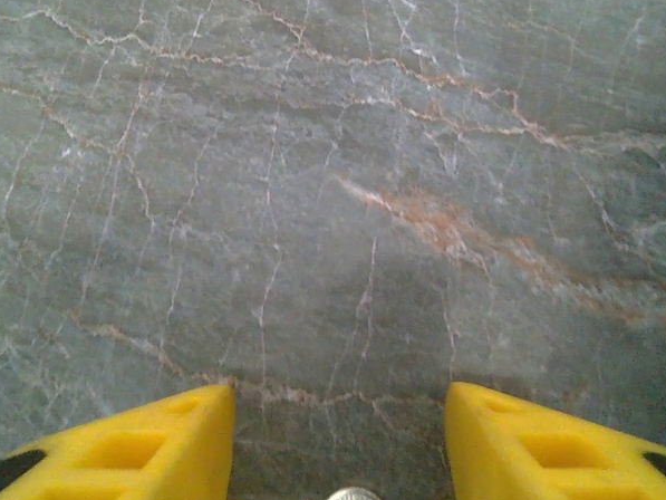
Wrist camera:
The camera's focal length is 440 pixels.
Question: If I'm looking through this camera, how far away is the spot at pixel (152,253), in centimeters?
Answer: Roughly 10.6 cm

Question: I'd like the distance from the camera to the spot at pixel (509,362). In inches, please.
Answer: Roughly 3.7 in

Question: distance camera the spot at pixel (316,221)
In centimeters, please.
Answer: Roughly 10.3 cm

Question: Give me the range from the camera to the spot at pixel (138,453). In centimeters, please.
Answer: Roughly 7.4 cm

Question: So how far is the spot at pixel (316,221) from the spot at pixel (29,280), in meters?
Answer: Roughly 0.073 m

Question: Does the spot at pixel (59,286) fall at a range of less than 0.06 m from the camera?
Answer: No

